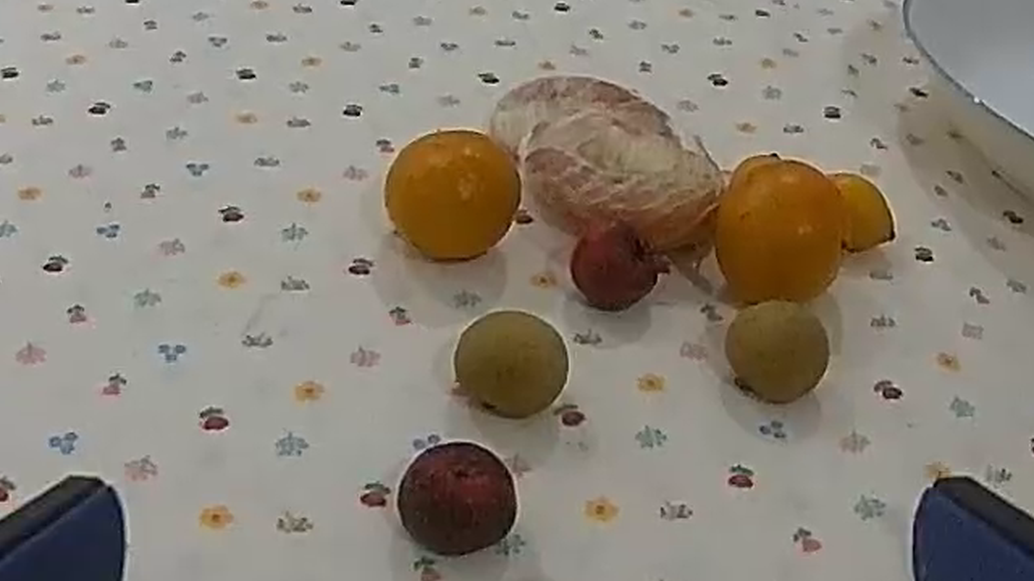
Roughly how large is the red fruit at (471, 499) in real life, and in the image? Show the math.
Real size ~ 2.6 cm
Edge pixels: (396, 499), (516, 499)
Apparent size = 516 - 396 = 120 px
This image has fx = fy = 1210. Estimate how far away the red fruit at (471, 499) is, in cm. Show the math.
Distance from the camera = focal length * real size / apparent size = 1210 * 2.6 / 120 = 26.2 cm
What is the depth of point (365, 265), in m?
0.345
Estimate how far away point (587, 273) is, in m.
0.334
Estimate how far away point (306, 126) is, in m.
0.405
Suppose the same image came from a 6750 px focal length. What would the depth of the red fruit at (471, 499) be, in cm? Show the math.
Distance from the camera = focal length * real size / apparent size = 6750 * 2.6 / 120 = 146.2 cm
